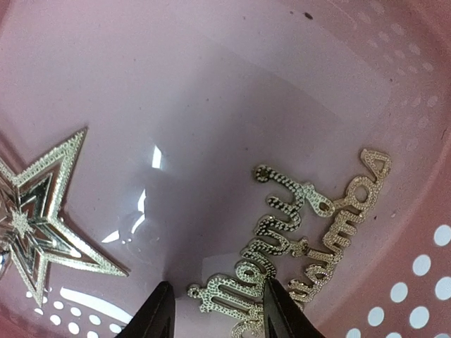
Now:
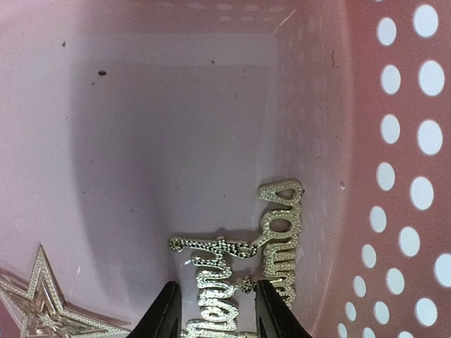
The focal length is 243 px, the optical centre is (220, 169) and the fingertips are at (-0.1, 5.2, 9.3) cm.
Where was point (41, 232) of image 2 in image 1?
[104, 111]
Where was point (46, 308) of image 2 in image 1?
[31, 207]
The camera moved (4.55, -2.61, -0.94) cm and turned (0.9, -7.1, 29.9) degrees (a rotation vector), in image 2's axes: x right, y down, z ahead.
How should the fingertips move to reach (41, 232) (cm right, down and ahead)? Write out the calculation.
Same point in image 1: (104, 111)
Lens distortion: too large to triangulate
Depth by eye ≈ 8.4 cm
Right of the camera ≈ -7.9 cm
Down from the camera ≈ 2.8 cm
From the fingertips = (right, down, depth) - fingertips = (-7.9, 2.8, 8.4) - (-0.1, 5.2, 9.3) = (-7.8, -2.4, -0.9) cm
If I closed now, would that point be between the fingertips? no
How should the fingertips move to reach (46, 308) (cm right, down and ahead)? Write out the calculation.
Same point in image 1: (31, 207)
Lens distortion: too large to triangulate
Depth by eye ≈ 9.2 cm
Right of the camera ≈ -9.4 cm
Down from the camera ≈ 7.5 cm
From the fingertips = (right, down, depth) - fingertips = (-9.4, 7.5, 9.2) - (-0.1, 5.2, 9.3) = (-9.3, 2.3, -0.1) cm
If I closed now, would that point be between the fingertips? no
